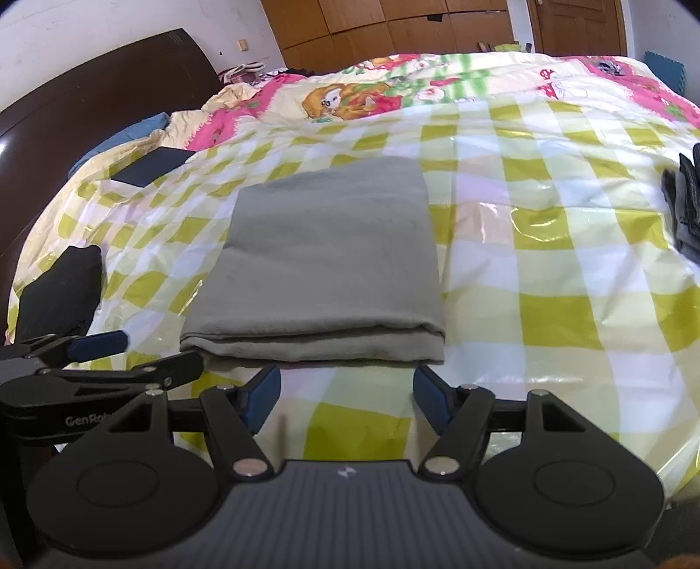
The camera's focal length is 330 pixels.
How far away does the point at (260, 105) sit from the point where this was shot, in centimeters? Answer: 103
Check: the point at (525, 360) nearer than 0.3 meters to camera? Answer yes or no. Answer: yes
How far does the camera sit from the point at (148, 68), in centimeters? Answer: 94
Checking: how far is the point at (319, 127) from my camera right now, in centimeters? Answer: 62
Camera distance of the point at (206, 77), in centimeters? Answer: 122
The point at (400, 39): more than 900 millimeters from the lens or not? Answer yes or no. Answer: yes
